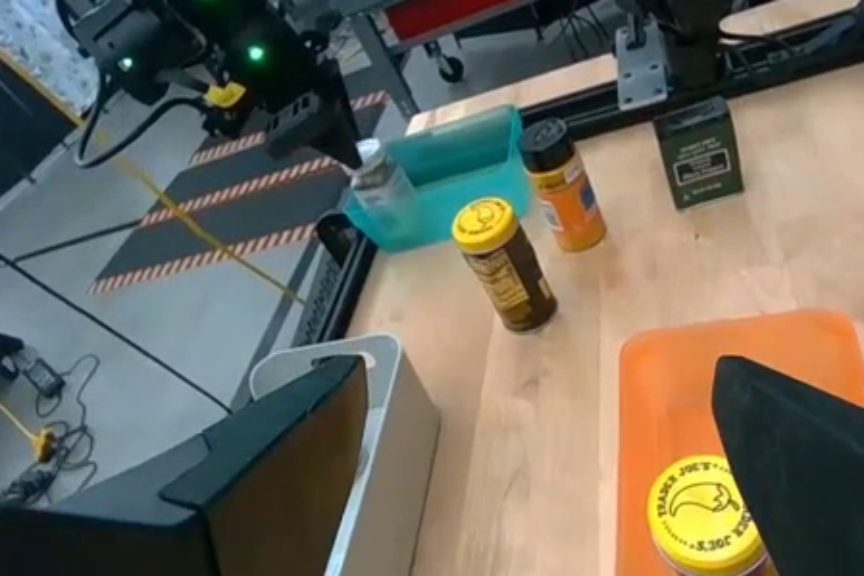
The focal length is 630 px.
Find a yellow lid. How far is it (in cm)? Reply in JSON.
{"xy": [705, 536], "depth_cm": 24.2}
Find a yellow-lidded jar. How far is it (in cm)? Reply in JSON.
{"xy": [487, 234], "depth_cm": 44.8}
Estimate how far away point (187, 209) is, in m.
3.211
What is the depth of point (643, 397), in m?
0.399
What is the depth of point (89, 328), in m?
2.735
